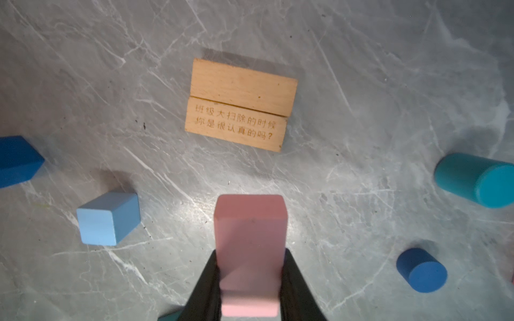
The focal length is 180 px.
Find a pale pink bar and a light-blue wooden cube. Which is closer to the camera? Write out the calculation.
Pale pink bar: at (250, 217), depth ≈ 7.1 cm
Light-blue wooden cube: at (108, 217), depth ≈ 14.0 cm
Depths: 7.1 < 14.0
Closer: pale pink bar
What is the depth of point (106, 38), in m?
0.141
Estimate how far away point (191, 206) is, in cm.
16.7
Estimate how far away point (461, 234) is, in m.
0.156
